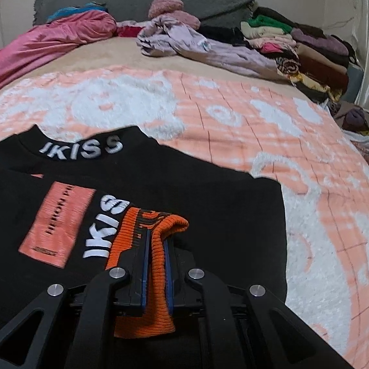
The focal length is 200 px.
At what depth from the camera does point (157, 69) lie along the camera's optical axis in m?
0.471

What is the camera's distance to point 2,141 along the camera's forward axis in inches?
6.48

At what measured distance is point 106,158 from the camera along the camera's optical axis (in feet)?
0.593

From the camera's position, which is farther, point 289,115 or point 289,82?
point 289,82

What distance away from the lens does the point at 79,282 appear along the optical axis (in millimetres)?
100

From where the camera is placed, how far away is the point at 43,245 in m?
0.112

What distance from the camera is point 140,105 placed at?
290 millimetres

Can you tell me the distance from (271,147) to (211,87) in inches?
8.97

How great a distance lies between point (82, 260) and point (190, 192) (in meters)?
0.097

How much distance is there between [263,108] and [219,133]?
0.184 meters

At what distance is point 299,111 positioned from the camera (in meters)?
0.413

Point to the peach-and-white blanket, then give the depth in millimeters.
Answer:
(303, 173), 231 millimeters

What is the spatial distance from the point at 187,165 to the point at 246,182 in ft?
0.187

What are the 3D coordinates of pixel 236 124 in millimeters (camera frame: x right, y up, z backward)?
(82, 91, -292)

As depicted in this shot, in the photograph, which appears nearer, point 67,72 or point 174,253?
point 174,253

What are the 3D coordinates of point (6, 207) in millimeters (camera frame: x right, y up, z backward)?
(-149, -20, -118)

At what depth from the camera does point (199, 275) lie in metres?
0.074

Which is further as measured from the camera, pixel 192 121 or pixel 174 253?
pixel 192 121
